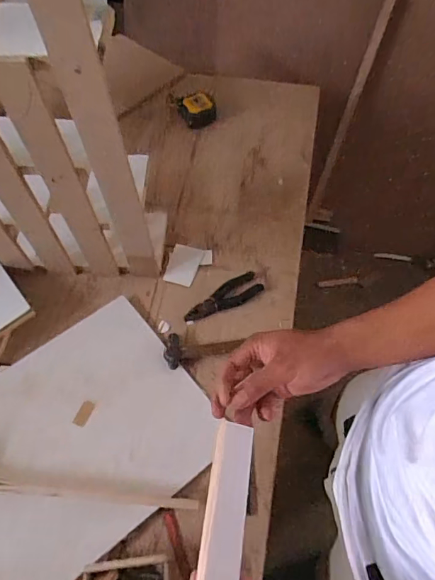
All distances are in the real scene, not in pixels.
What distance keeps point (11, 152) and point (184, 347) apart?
36.8cm

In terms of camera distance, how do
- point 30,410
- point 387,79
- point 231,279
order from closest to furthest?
point 30,410
point 231,279
point 387,79

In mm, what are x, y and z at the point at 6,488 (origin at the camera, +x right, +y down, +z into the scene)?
(-287, 273, 607)

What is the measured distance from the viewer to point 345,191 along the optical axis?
70.88 inches

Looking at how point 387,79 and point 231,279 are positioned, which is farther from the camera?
point 387,79

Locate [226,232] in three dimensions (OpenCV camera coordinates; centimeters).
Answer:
(2.0, -10.9, 85.8)

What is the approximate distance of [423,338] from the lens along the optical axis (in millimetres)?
452

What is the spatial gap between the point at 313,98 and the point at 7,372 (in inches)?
34.51

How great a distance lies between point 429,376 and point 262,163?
656mm

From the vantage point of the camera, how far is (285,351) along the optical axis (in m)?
0.440

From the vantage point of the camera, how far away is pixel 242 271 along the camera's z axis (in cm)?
80.2

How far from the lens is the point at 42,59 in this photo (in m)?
0.462

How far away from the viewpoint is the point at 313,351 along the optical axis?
44.7 cm

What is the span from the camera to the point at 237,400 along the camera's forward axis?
43.5 centimetres

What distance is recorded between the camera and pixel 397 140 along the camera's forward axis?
5.729ft

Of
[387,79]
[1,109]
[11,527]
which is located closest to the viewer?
[1,109]

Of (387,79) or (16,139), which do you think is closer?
(16,139)

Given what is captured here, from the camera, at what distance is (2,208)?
680 millimetres

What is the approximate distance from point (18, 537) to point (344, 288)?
51.63 inches

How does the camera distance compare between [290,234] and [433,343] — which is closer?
[433,343]

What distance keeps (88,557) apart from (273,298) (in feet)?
1.546

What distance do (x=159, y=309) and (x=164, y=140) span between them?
0.468 m

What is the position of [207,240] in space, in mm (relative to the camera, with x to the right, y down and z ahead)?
(-16, -93, 844)
